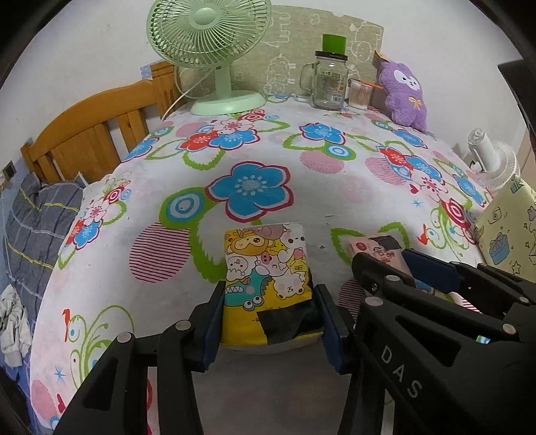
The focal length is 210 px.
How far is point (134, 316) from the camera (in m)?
0.111
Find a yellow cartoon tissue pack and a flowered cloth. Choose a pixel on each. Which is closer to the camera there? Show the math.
Yellow cartoon tissue pack: at (268, 307), depth ≈ 9.7 cm
Flowered cloth: at (142, 253), depth ≈ 14.4 cm
Depths: 9.7 < 14.4
Answer: yellow cartoon tissue pack
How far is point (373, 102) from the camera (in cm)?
45.9
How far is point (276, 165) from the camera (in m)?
0.222
